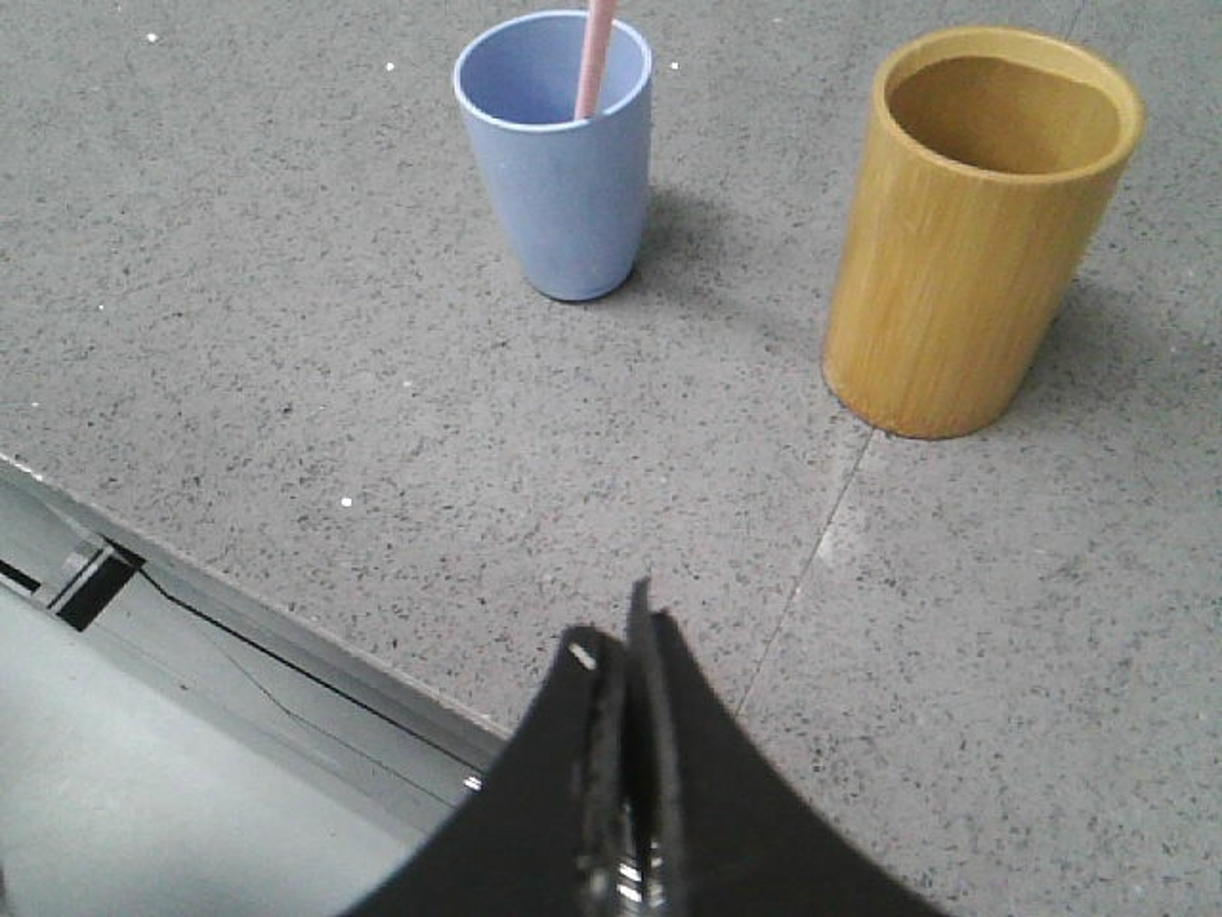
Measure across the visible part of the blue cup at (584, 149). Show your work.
Physical size ≈ 6.9 cm
Edges: (486, 181), (649, 128)
Size in the image = √((649 − 486)² + (181 − 128)²) = 171 px
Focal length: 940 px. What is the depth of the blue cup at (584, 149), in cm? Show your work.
Depth = focal length × physical size / size in the image = 940 × 6.9 / 171 = 37.9 cm
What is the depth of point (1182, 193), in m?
0.46
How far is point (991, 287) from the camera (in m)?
0.31
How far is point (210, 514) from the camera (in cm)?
38.7
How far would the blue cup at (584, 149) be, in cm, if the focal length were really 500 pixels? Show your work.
Depth = focal length × physical size / size in the image = 500 × 6.9 / 171 = 20.2 cm
